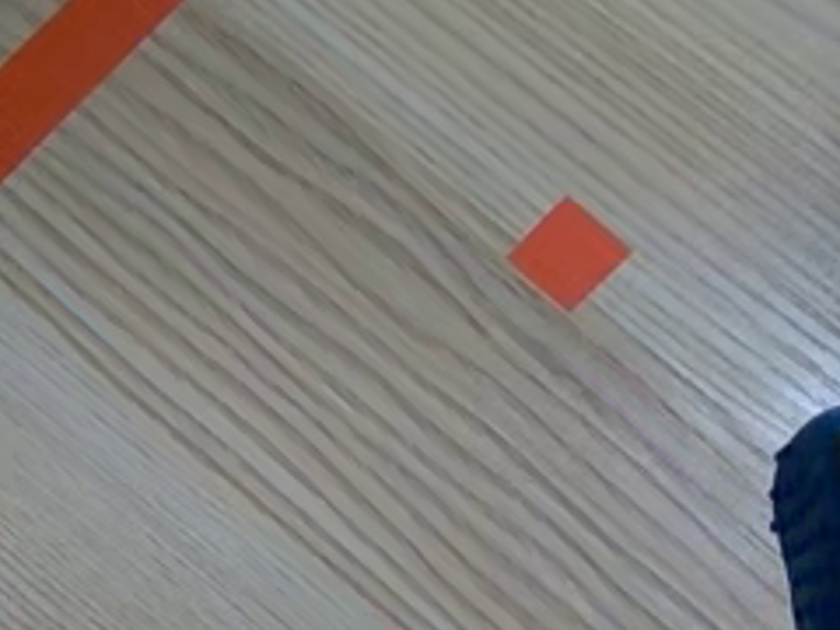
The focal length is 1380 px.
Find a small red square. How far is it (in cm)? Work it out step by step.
Location: (565, 253)
Opposite edges: (539, 224), (598, 283)
Apparent size = sqrt((598 - 539)^2 + (283 - 224)^2) = 83 px
Actual size: about 1.9 cm
Depth = focal length * actual size / apparent size = 1380 * 1.9 / 83 = 31.6 cm
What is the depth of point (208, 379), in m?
0.30
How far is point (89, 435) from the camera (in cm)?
29.7
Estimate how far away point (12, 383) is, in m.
0.30
